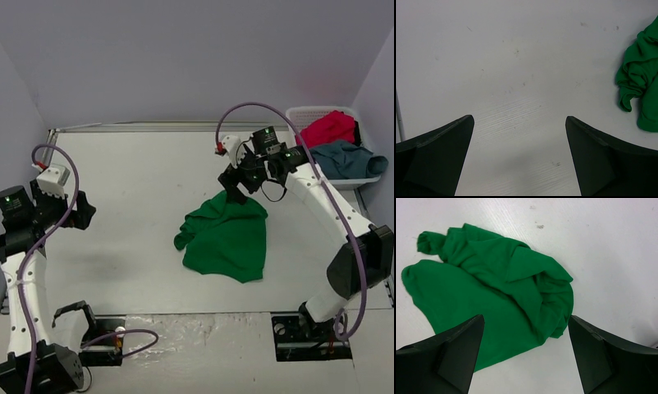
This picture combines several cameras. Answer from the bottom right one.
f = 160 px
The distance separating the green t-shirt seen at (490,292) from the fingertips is 14.4 cm.
